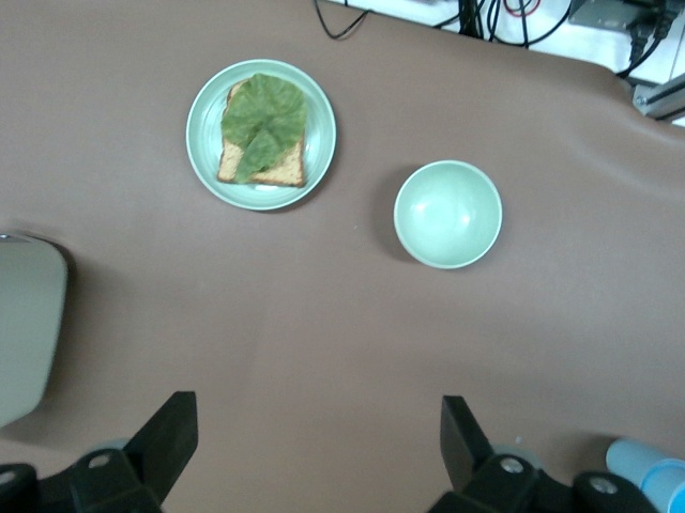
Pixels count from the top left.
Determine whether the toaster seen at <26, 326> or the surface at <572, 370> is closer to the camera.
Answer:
The toaster seen at <26, 326>
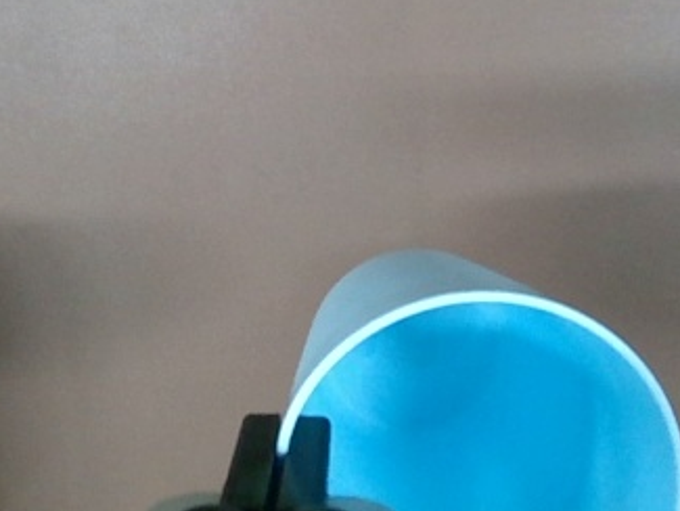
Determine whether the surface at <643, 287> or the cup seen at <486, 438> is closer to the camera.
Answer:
The cup seen at <486, 438>
